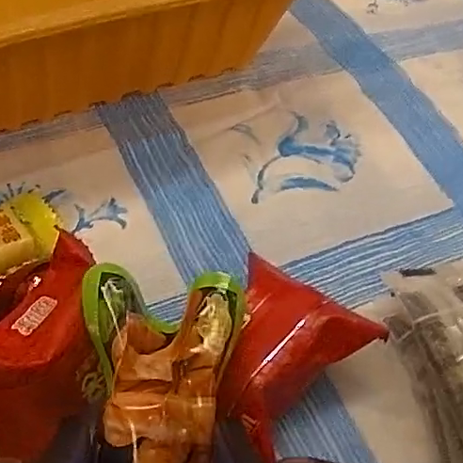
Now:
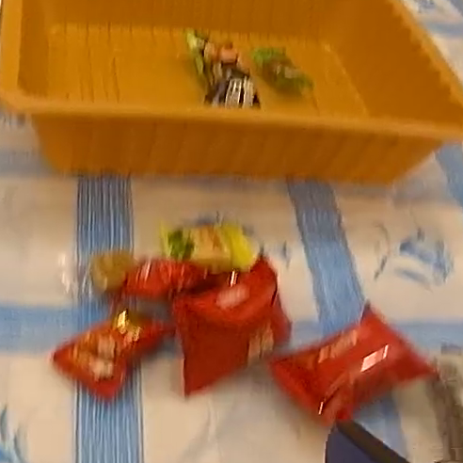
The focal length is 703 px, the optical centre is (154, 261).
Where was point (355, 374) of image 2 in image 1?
[258, 375]
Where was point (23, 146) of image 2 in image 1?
out of view
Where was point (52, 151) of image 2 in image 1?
out of view
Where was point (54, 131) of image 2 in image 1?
out of view
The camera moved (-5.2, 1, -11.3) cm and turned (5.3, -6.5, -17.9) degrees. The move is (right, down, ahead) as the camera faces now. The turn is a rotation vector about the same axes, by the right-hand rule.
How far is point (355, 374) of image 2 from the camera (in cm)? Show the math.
Match in image 1: (258, 375)
Lens distortion: too large to triangulate
Estimated depth ~ 29.4 cm
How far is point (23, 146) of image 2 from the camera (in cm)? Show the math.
Match in image 1: out of view, so can't triangulate
Estimated depth ~ 40.0 cm
